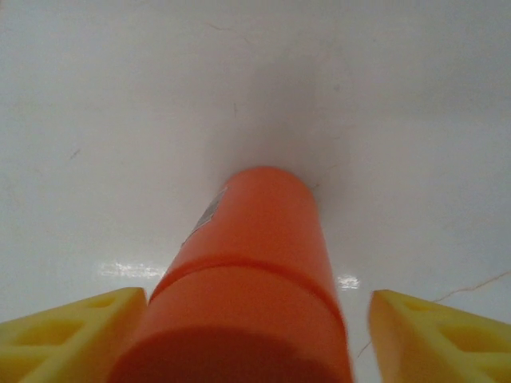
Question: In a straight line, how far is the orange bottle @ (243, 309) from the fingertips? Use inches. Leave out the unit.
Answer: 1.6

